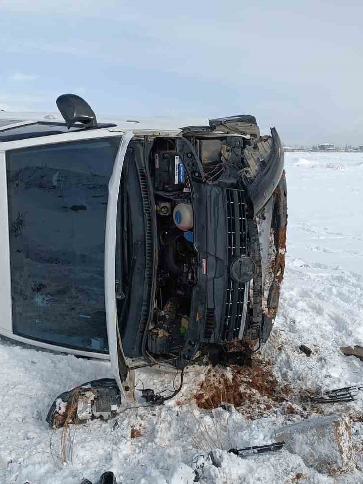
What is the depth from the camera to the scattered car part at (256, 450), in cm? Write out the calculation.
Edges: (229, 453), (285, 444)
Physical size parallel to the image plane ≈ 32.8 cm
Apparent size = √((285 - 229)² + (453 - 444)²) = 57 px
Focal length ≈ 460 px
Distance = focal length · physical size / apparent size = 460 · 32.8 / 57 = 264.7 cm
